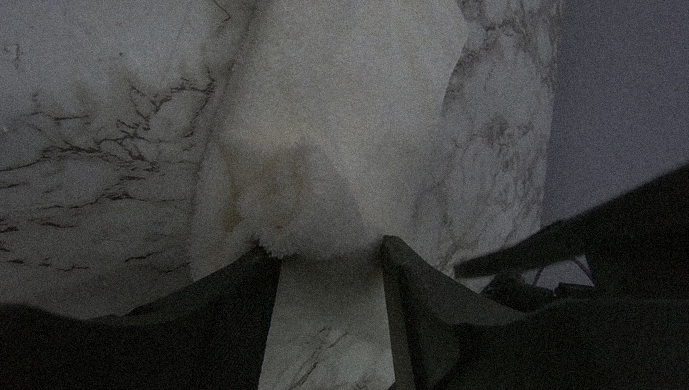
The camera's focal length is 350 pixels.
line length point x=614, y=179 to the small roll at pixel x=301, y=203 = 74.6 centimeters
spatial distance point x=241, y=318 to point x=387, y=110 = 14.9 centimeters
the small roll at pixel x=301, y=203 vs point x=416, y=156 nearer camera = the small roll at pixel x=301, y=203
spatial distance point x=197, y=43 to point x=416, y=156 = 15.1 centimeters
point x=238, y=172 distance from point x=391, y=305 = 7.6 centimeters
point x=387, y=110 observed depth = 20.4 centimeters
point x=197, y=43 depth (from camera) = 12.7 centimeters
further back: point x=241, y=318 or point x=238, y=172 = point x=238, y=172
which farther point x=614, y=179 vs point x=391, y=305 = point x=614, y=179
